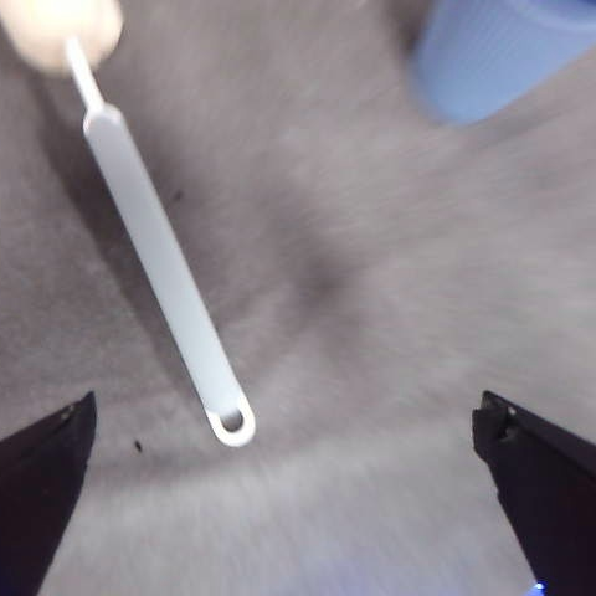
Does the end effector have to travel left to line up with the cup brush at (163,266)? Yes
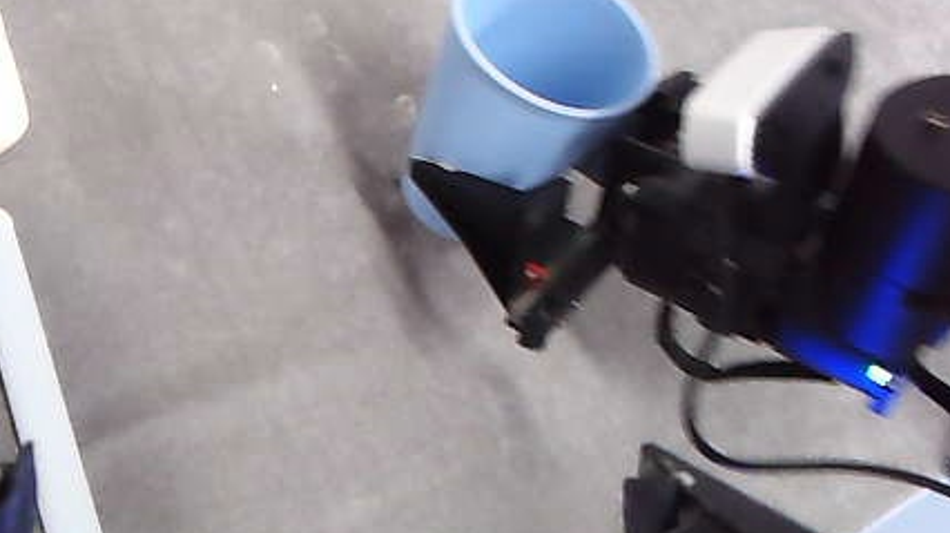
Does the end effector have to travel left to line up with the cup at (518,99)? No
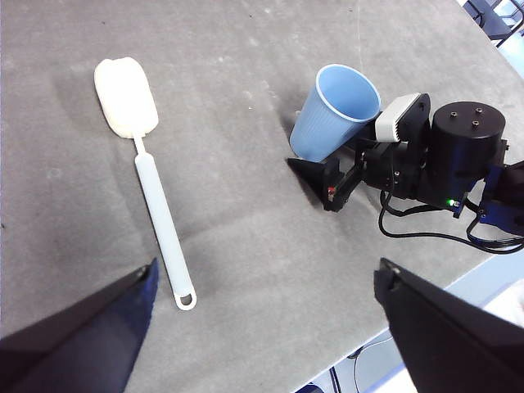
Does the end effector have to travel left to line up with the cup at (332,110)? No
